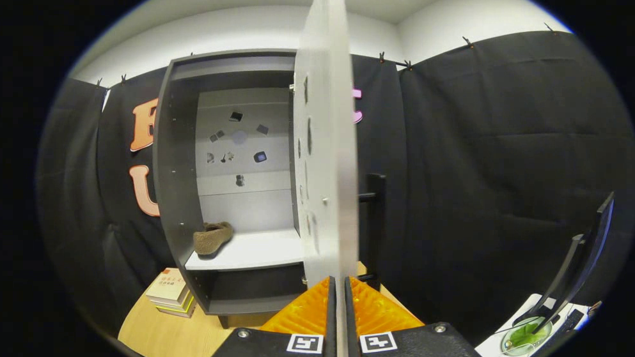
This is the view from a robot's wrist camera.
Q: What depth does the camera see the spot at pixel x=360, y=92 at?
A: Approx. 99.7 cm
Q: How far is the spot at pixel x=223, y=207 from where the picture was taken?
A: Approx. 70.2 cm
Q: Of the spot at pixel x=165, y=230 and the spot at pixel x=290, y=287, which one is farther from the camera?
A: The spot at pixel x=290, y=287
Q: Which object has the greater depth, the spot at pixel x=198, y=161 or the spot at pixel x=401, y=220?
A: The spot at pixel x=401, y=220
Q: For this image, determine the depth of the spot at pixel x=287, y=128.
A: Approx. 76.1 cm
